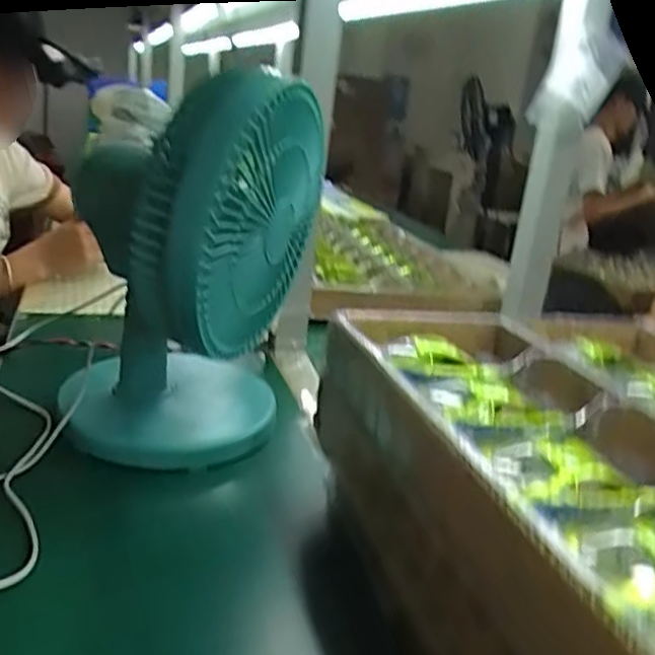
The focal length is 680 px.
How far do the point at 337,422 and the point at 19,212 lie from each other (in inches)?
40.27

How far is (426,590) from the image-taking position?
35.0 cm

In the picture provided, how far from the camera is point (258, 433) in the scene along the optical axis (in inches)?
23.45

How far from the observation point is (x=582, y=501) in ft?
1.127

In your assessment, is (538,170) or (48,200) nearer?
(538,170)

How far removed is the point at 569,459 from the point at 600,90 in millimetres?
683

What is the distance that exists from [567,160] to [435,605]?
73.8 cm

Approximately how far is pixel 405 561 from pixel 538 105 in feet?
2.267

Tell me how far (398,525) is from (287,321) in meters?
0.459

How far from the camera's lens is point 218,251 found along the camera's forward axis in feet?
1.548

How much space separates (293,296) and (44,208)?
695 mm

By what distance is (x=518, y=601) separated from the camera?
261 millimetres

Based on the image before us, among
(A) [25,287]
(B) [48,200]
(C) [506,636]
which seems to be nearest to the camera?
(C) [506,636]

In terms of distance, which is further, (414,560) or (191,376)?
(191,376)

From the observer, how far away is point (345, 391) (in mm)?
487

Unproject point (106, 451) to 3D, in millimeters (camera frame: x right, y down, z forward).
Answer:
(-176, 99, 540)

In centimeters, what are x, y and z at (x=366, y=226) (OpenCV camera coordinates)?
(8.8, -22.7, 152.1)

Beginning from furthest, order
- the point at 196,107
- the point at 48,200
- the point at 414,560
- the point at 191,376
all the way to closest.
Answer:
the point at 48,200
the point at 191,376
the point at 196,107
the point at 414,560

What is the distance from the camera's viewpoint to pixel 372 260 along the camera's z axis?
114.8cm

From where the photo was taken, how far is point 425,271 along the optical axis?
4.012 ft

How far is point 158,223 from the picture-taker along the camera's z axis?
1.484ft

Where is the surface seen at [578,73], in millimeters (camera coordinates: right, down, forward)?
(313, -317, 845)

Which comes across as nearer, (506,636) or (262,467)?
(506,636)
